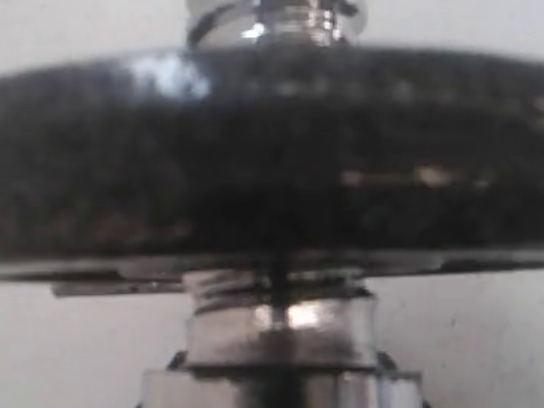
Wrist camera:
1. Could you estimate how far the point at 304,387 is from the camera?
1. 4.8 centimeters
2. 7.6 centimeters
2
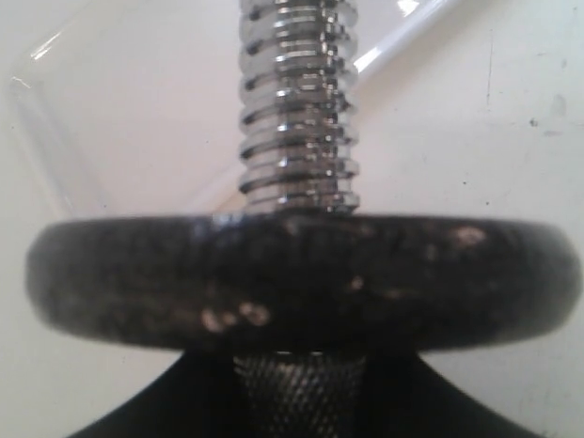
2. Could you estimate how far the point at 562,156 is from the camera?
1. 24.6 centimeters
2. 16.8 centimeters
3. 11.5 centimeters
2
